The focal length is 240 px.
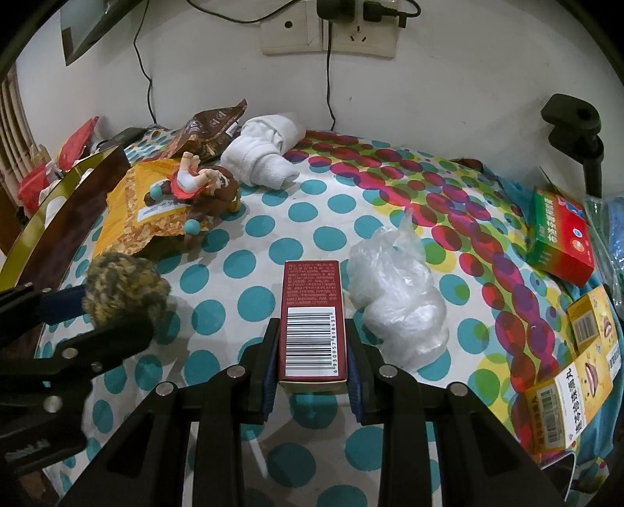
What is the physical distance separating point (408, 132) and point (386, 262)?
234 millimetres

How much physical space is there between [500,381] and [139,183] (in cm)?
30.8

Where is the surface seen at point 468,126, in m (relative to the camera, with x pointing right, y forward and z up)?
(0.193, 0.211, 0.170)

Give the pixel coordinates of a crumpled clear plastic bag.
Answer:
[397, 300]

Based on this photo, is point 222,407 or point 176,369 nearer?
point 222,407

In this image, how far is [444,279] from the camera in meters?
0.149

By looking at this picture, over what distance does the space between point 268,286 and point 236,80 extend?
12.88 inches

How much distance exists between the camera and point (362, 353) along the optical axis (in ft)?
0.293

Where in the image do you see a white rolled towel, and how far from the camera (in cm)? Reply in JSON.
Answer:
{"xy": [265, 152], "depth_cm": 18.7}

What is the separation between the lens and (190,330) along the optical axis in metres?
0.134

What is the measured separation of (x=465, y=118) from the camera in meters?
0.205

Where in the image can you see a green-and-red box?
[562, 242]

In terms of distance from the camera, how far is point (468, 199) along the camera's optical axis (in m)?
0.203

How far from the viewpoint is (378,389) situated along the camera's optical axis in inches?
2.92

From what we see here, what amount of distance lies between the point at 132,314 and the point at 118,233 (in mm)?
100

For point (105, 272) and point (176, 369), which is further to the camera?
point (176, 369)

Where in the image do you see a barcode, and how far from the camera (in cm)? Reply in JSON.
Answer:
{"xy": [312, 323], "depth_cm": 10.3}

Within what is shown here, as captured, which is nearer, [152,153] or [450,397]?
[450,397]

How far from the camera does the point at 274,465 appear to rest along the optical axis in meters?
0.087

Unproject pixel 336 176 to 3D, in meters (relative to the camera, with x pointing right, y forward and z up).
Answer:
(0.025, 0.224, 0.087)

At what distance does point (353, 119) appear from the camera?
27.2 centimetres
